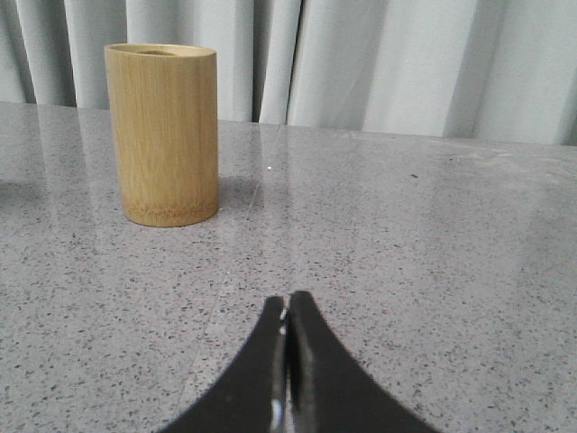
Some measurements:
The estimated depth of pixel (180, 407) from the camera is 19.5 cm.
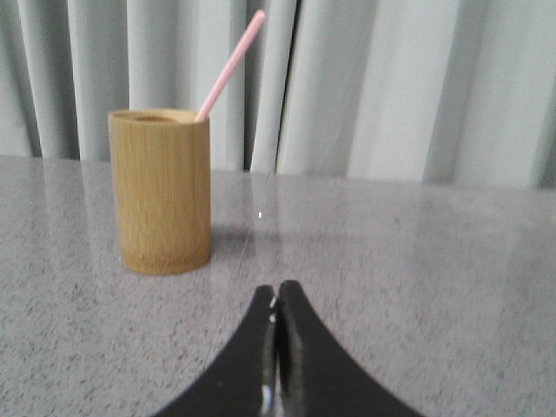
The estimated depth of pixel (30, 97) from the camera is 69.6 cm.
